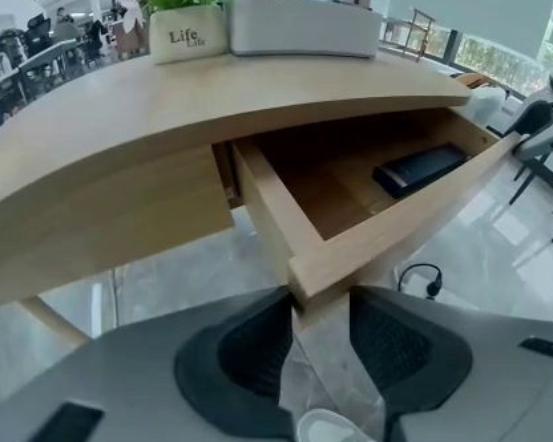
Query: Pixel (438, 37) farther than pixel (204, 175) by, in cm?
Result: 98.6 cm
Query: Locate a flower pot and estimate the distance from the camera (cm). It may not be in the frame, in which case answer "NOT_FOUND".
Result: (189, 31), 21.1 cm
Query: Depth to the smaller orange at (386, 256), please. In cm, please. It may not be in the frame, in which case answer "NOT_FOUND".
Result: NOT_FOUND
Query: Kindly provide the distance between pixel (301, 81) and pixel (388, 78). In cm, please.
Result: 12.0 cm
Query: Please report the distance between the lens and the white box at (301, 25). In cm, please. It may not be in the frame, in which case answer "NOT_FOUND".
Result: 21.0 cm
